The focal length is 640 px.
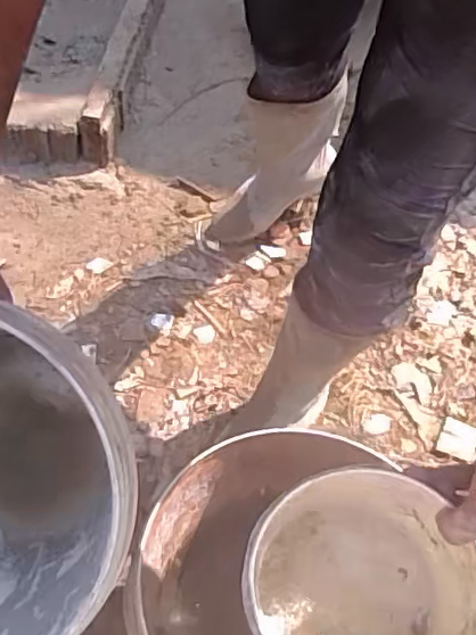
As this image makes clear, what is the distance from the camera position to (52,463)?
80.3 centimetres

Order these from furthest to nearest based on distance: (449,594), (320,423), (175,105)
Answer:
(175,105) > (320,423) > (449,594)

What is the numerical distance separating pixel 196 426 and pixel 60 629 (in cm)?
59.9

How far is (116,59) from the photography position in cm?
138.6

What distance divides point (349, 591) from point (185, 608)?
288 mm

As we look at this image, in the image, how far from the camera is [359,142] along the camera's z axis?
61.9 centimetres

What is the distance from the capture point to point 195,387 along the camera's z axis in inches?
43.23

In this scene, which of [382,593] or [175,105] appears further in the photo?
[175,105]

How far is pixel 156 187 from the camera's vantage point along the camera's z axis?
139.2 centimetres

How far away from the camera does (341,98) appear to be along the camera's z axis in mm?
1117

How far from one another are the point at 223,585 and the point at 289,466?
22.9 cm

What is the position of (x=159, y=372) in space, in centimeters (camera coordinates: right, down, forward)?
(-14.1, 10.2, 110.5)

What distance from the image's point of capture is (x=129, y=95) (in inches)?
61.15

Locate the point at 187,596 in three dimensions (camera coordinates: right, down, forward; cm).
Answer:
(-6.9, 37.5, 81.1)

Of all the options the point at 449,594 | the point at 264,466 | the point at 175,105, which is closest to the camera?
the point at 449,594

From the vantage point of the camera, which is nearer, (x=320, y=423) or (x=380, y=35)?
(x=380, y=35)

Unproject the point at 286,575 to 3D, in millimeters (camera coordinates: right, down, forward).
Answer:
(44, 247, 590)

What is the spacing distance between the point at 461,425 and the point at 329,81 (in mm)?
583

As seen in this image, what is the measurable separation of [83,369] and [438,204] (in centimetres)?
35.0

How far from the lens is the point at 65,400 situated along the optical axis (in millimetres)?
795

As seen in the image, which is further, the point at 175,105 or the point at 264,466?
the point at 175,105

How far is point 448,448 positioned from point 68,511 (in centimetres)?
62.6

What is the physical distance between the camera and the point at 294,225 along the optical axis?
1.329 m
